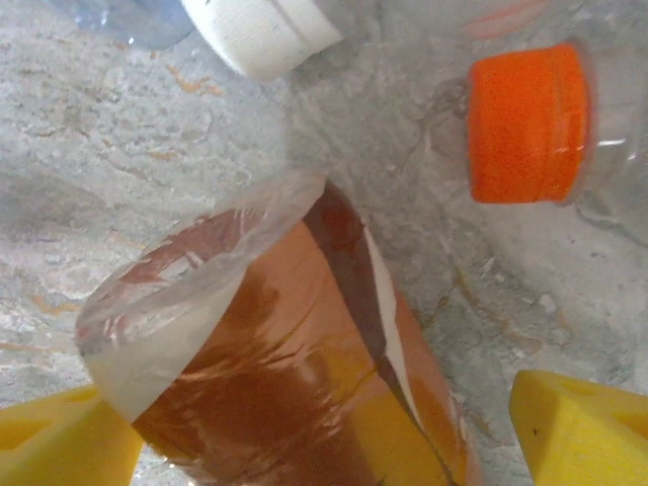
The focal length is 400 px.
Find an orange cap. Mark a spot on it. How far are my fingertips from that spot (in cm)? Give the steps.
Where the fingertips would meet: at (329, 393), depth ≈ 9.3 cm
Orange cap: at (527, 122), depth ≈ 7.0 cm
Forward = object depth - fingertip depth = 7.0 - 9.3 = -2.3 cm
Right of the fingertips ≈ 3.5 cm
Down from the fingertips ≈ -5.7 cm
Straight-line distance = √(forward² + right² + down²) = √((-2.3)² + 3.5² + (-5.7)²) = 7.1 cm
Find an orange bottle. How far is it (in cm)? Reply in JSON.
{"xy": [295, 345], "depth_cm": 5.5}
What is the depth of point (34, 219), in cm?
12.1
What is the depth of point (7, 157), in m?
0.116
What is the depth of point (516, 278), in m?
0.110
